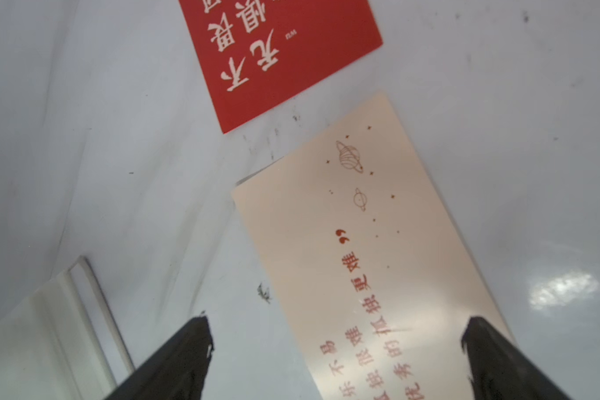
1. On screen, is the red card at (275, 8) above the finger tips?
yes
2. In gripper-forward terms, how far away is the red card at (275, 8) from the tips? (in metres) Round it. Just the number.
0.10
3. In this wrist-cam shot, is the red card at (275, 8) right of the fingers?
no
